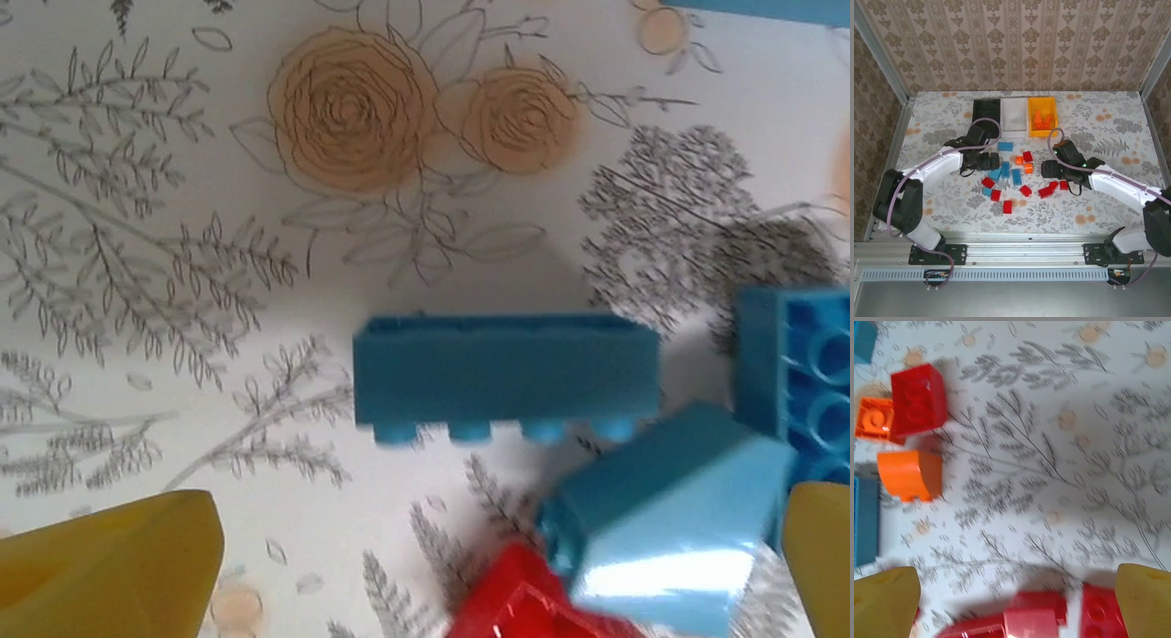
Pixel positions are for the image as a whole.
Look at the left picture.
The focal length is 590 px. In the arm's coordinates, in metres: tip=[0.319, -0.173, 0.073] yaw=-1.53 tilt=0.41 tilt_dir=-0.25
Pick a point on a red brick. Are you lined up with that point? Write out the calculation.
Red brick: at (547, 623)
Going straight down, the gripper lands at: (482, 449)
Offset right in the picture: about 0.015 m
Offset up in the picture: about -0.045 m
Picture right, in the arm's axes = (cos(yaw), sin(yaw)) = (cos(-1.53), sin(-1.53)) = (0.041, -0.999)
Picture up, in the arm's axes = (-sin(yaw), cos(yaw)) = (0.999, 0.041)
Move = offset right * picture right + offset up * picture up = 0.015 * (0.041, -0.999) + (-0.045) * (0.999, 0.041) = (-0.044, -0.017) m
Goal = tip + move = (0.319, -0.173) + (-0.044, -0.017) = (0.275, -0.190) m
Length of the move = sqrt((-0.044)^2 + (-0.017)^2) = 0.047 m
Lined up (within 0.02 m)? 0.047 >= 0.02, so no
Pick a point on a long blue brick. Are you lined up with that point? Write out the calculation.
Long blue brick: at (509, 373)
Going straight down, the gripper lands at: (482, 449)
Offset right in the picture: about 0.006 m
Offset up in the picture: about 0.018 m
Picture right, in the arm's axes = (cos(yaw), sin(yaw)) = (cos(-1.53), sin(-1.53)) = (0.041, -0.999)
Picture up, in the arm's axes = (-sin(yaw), cos(yaw)) = (0.999, 0.041)
Move = offset right * picture right + offset up * picture up = 0.006 * (0.041, -0.999) + 0.018 * (0.999, 0.041) = (0.018, -0.005) m
Goal = tip + move = (0.319, -0.173) + (0.018, -0.005) = (0.337, -0.178) m
Length of the move = sqrt(0.018^2 + (-0.005)^2) = 0.019 m
Lined up (within 0.02 m)? 0.019 < 0.02, so yes
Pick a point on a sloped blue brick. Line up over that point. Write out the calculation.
Sloped blue brick: at (668, 541)
Going straight down, the gripper lands at: (482, 449)
Offset right in the picture: about 0.040 m
Offset up in the picture: about -0.022 m
Picture right, in the arm's axes = (cos(yaw), sin(yaw)) = (cos(-1.53), sin(-1.53)) = (0.041, -0.999)
Picture up, in the arm's axes = (-sin(yaw), cos(yaw)) = (0.999, 0.041)
Move = offset right * picture right + offset up * picture up = 0.040 * (0.041, -0.999) + (-0.022) * (0.999, 0.041) = (-0.020, -0.041) m
Goal = tip + move = (0.319, -0.173) + (-0.020, -0.041) = (0.299, -0.214) m
Length of the move = sqrt((-0.020)^2 + (-0.041)^2) = 0.046 m
Lined up before moving (within 0.02 m)? 0.046 >= 0.02, so no
